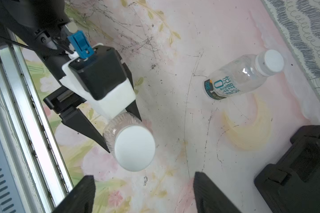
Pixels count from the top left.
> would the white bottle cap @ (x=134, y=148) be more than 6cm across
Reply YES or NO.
NO.
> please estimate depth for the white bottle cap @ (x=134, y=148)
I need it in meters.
0.139m, roughly.
